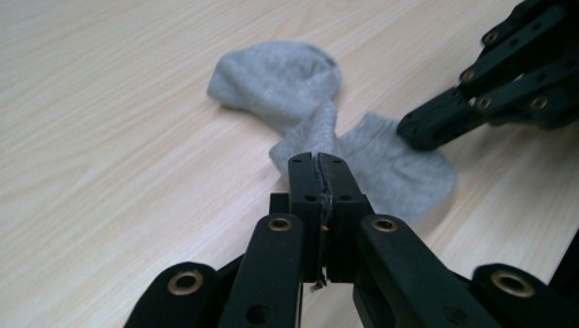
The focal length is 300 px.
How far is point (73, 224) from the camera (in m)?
0.176
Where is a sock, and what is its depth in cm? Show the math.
Position in the image: (276, 78)
Edges: (233, 52), (420, 216)
Apparent size = sqrt((420 - 233)^2 + (216 - 52)^2) = 249 px
Physical size: about 16.3 cm
Depth = focal length * physical size / apparent size = 300 * 16.3 / 249 = 19.6 cm
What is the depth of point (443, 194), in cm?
16.8
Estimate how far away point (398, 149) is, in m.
0.187
